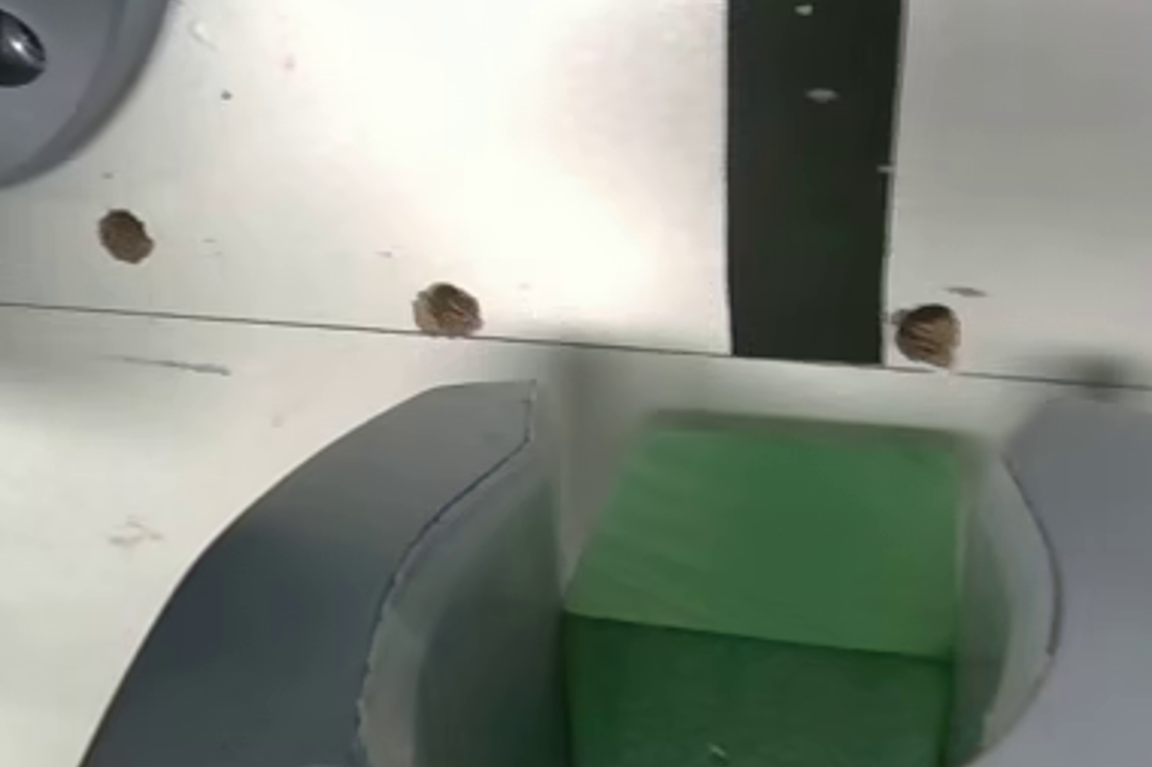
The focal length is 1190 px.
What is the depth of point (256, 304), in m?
0.175
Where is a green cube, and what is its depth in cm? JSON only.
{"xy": [777, 653], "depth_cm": 11.5}
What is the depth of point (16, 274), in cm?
18.5
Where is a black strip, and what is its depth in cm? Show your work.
Location: (817, 62)
Endpoints: (726, 58), (898, 70)
Span in pixels = √((898 - 726)² + (70 - 58)²) = 172 px
Real span ≈ 2.0 cm
Depth = focal length × real span / span in pixels = 1190 × 2.0 / 172 = 13.8 cm
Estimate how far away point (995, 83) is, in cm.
13.1
